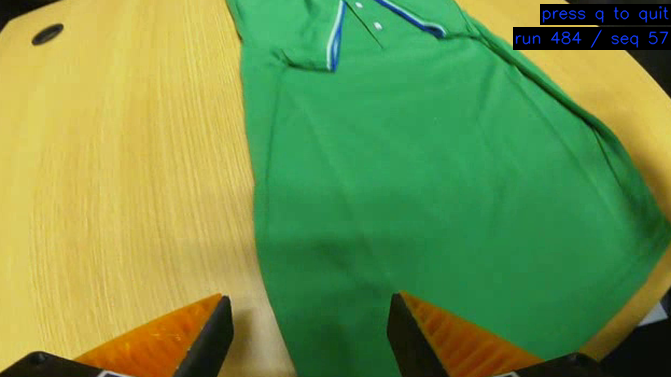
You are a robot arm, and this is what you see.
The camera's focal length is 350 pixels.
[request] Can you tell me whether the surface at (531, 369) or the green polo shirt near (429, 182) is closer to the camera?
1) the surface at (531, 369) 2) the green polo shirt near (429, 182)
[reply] 1)
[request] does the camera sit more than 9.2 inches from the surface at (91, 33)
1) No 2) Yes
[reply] 2)
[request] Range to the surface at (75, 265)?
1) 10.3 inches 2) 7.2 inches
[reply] 2)
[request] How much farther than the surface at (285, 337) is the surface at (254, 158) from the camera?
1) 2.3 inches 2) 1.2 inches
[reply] 1)
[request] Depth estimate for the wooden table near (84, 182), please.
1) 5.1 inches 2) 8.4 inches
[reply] 2)
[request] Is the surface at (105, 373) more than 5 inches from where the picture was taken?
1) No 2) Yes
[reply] 1)
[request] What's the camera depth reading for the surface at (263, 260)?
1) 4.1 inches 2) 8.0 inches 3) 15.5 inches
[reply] 2)
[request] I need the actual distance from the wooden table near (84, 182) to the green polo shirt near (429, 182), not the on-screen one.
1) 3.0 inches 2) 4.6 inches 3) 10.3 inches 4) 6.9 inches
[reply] 3)
